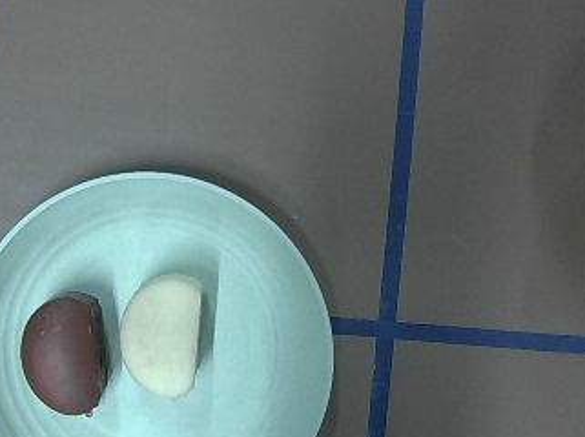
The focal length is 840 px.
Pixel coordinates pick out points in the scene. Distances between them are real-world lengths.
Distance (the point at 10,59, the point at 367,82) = 20.0 cm
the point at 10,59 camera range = 46.1 cm
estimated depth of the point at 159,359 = 43.1 cm
